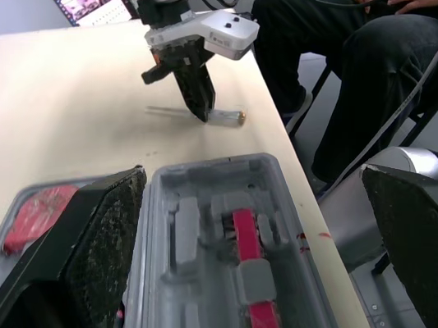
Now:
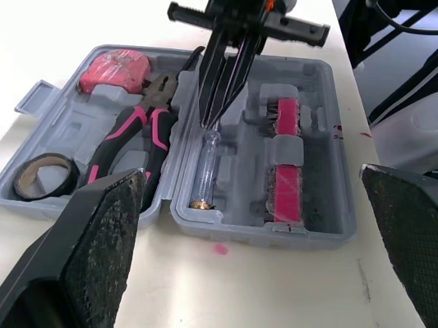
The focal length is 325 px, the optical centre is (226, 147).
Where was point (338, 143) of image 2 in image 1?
[306, 256]
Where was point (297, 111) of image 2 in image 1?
[254, 225]
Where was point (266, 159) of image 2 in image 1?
[235, 296]
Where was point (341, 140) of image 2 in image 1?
[308, 252]
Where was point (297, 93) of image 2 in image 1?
[250, 199]
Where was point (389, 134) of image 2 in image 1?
[347, 192]
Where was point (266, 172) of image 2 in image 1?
[239, 315]
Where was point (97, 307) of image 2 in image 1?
on the gripper
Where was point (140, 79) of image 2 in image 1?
hidden
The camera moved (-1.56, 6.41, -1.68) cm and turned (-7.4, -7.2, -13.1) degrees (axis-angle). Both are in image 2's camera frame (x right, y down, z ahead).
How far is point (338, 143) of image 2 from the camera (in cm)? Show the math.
Match in image 1: (306, 256)
Lens distortion: small
Without the rotation = (306, 256) rotated by (7.4, 7.2, 13.1) degrees = (324, 234)
Disparity in y = 234 - 143 = 91 px
Pixels from centre = 234 - 147 = 87 px
Depth = (focal length × move down - pixels from centre × move ahead) / disparity = (325 × 6.41 - 87 × (-1.68)) / 91 = (2083.25 - (-146.16)) / 91 = 2229.41 / 91 = 24.5 cm
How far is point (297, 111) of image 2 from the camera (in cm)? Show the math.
Match in image 1: (254, 225)
Lens distortion: small
Without the rotation = (254, 225) rotated by (7.4, 7.2, 13.1) degrees = (281, 192)
Disparity in y = 192 - 111 = 81 px
Pixels from centre = 192 - 147 = 45 px
Depth = (focal length × move down - pixels from centre × move ahead) / disparity = (325 × 6.41 - 45 × (-1.68)) / 81 = (2083.25 - (-75.6)) / 81 = 2158.85 / 81 = 26.7 cm
